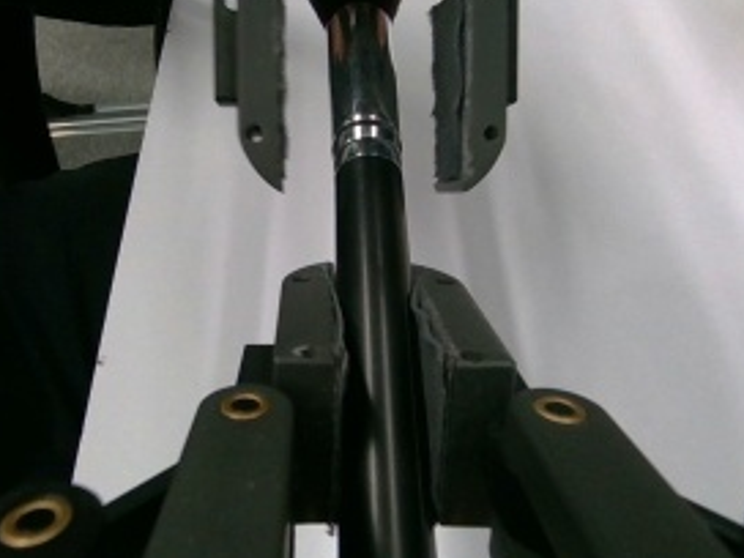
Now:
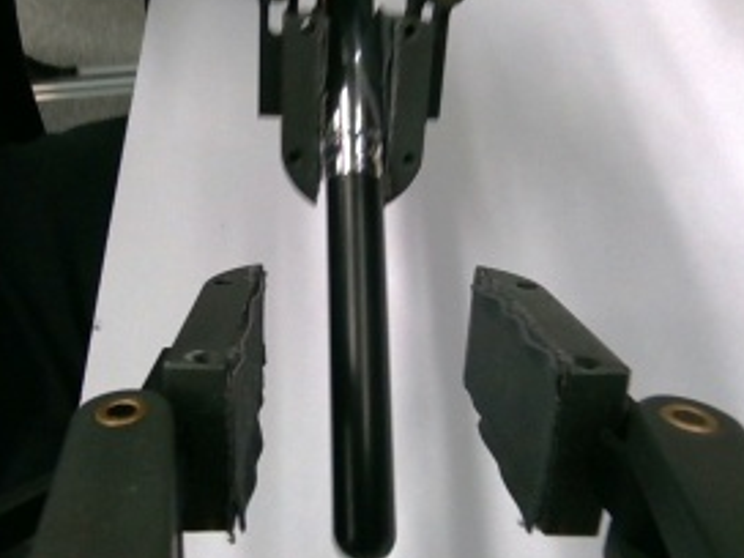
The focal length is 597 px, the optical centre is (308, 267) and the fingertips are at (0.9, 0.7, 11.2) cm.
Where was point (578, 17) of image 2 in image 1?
[574, 65]
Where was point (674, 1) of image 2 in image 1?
[667, 51]
